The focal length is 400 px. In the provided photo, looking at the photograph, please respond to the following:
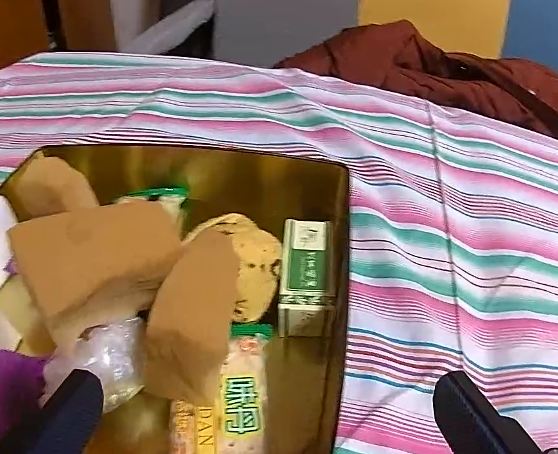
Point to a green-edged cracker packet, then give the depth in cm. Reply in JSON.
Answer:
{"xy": [229, 423], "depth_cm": 17.2}

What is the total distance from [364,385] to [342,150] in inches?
9.12

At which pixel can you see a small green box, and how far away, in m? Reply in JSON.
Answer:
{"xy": [305, 273], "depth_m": 0.233}

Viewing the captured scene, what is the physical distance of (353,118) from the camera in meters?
0.429

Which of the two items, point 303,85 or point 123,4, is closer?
point 303,85

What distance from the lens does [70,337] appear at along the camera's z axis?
174 mm

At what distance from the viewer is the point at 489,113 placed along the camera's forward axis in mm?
558

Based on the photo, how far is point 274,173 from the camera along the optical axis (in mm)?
297

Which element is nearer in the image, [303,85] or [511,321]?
[511,321]

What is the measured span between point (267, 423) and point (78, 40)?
1.331m

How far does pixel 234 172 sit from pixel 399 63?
0.461 metres

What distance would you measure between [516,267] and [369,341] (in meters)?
0.152

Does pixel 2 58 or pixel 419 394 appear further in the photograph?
pixel 2 58

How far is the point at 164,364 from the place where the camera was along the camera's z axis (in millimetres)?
157

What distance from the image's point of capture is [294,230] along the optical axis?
0.845 feet

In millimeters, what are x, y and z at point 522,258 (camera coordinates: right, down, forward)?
(204, 22, 289)

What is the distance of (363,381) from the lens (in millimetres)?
214

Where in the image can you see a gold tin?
(336, 319)

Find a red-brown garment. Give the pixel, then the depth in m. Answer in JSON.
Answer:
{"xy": [450, 74], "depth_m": 0.604}

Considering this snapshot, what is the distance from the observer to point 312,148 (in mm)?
372

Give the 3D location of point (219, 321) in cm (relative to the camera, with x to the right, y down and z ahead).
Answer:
(-2.4, 3.8, 15.5)
